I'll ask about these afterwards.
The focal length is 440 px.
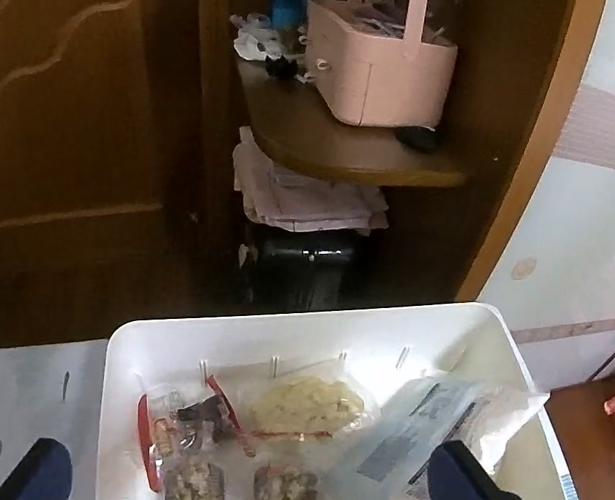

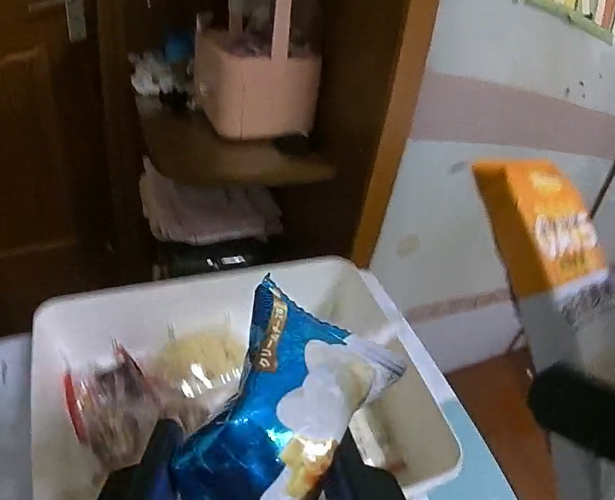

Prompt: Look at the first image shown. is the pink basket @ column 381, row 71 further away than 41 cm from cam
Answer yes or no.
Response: yes

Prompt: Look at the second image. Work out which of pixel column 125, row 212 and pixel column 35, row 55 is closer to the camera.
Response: pixel column 35, row 55

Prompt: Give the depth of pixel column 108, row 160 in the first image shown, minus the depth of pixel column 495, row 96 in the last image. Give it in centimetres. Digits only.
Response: 43.9

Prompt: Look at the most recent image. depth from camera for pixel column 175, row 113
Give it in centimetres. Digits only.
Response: 82.6

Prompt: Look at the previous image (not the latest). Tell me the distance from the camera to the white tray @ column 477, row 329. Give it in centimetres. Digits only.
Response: 37.2

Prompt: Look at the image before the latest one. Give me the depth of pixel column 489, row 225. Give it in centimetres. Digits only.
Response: 58.5

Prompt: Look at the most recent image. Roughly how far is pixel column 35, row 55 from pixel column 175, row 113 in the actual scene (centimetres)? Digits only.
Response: 45.7

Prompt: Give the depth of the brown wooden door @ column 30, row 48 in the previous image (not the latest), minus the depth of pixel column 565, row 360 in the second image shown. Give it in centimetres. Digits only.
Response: 69.6

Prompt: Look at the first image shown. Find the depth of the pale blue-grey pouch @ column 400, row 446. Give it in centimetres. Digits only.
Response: 29.8

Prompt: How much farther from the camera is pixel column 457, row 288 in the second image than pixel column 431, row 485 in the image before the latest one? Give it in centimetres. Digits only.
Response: 92.1

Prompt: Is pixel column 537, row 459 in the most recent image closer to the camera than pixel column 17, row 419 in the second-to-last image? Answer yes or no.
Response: no

